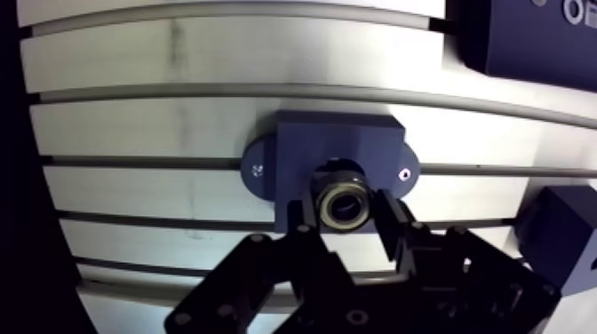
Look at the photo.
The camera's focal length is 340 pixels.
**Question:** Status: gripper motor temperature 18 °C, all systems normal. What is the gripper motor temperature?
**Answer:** 18 °C

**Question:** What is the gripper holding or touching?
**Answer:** A dark cylindrical part with a brassy ring

**Question:** Tell me if the housing at x=334, y=142 is nearer to the camera than 27 centimeters. (yes/no)
**Answer:** yes

**Question:** I need to know: is point x=62, y=228 nearer the camera than point x=147, y=74 is? (yes/no)
**Answer:** no

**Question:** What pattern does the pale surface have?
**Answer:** It has long parallel grooves running across it.

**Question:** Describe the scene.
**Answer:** A dark gripper reaches toward a dark blue block mounted on a pale slatted surface, with a round, hollow-ended part between its fingers. Other dark blue blocks sit at the right, one of them partly cut off at the top corner.

**Question:** Please tell me the depth of the point at x=344, y=204 as seen from the camera.
**Answer:** Roughly 17.9 centimeters from the viewpoint.

